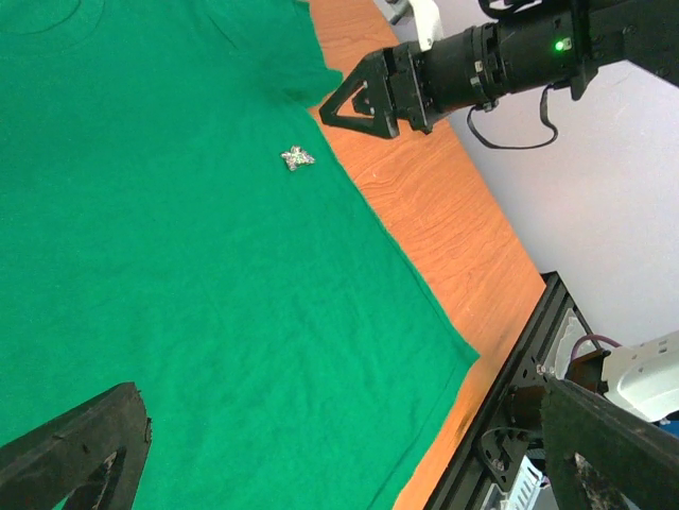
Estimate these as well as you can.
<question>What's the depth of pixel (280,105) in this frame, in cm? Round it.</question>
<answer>The camera is 47 centimeters from pixel (280,105).</answer>
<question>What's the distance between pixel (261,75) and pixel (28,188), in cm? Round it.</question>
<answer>Close to 27 centimeters.</answer>
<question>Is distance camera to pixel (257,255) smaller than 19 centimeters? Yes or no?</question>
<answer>no</answer>
